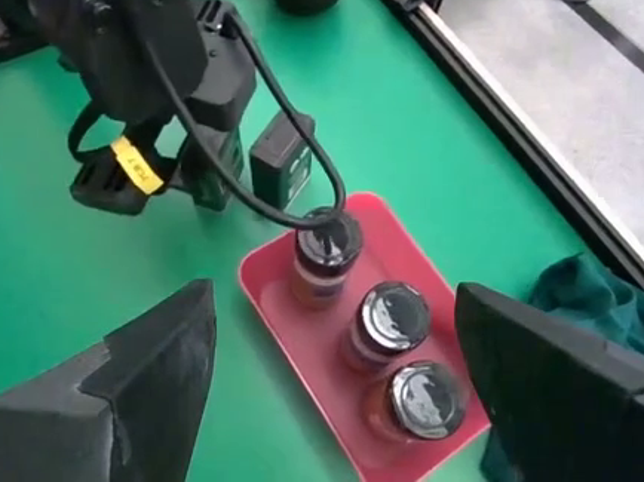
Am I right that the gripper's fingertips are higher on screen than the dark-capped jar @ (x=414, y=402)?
yes
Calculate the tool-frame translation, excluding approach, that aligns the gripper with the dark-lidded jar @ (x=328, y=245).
12 mm to the right, then 73 mm down
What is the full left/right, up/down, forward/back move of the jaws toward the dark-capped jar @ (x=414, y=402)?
59 mm to the right, then 141 mm down, then 125 mm forward
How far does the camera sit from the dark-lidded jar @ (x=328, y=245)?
316 mm
